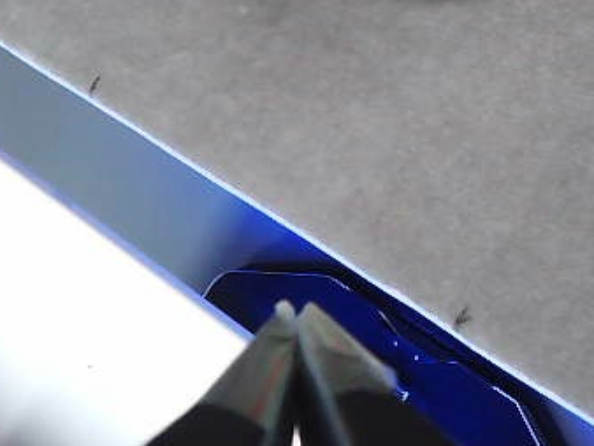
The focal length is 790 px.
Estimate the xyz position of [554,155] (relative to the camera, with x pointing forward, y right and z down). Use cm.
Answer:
(32.6, 10.6, -2.8)

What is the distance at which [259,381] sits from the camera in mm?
104

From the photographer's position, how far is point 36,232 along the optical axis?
16.00 inches

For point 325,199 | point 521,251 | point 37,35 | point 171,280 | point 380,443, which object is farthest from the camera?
point 37,35

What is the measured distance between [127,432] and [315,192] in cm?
14.1

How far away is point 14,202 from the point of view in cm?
41.5

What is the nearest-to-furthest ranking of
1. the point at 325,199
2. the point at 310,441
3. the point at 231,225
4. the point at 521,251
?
1. the point at 310,441
2. the point at 521,251
3. the point at 325,199
4. the point at 231,225

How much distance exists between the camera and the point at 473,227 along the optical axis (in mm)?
333

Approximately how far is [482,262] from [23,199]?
236mm

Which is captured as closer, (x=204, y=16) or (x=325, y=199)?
(x=325, y=199)

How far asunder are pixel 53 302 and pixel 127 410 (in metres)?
0.067

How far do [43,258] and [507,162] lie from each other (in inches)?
9.12

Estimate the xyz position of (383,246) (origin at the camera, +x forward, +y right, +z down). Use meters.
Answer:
(0.344, 0.038, 0.010)

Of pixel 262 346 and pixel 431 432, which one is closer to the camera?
pixel 431 432

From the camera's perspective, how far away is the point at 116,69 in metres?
0.402

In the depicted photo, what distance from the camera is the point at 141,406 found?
371 mm

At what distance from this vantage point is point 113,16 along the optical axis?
1.338ft

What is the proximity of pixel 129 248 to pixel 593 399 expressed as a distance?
0.726 feet

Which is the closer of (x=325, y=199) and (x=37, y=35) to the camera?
(x=325, y=199)

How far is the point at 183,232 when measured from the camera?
1.222 meters

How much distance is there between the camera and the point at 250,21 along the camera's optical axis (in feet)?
1.252

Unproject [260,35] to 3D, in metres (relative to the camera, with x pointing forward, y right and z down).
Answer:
(0.379, -0.017, -0.091)

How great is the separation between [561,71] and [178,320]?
8.00 inches
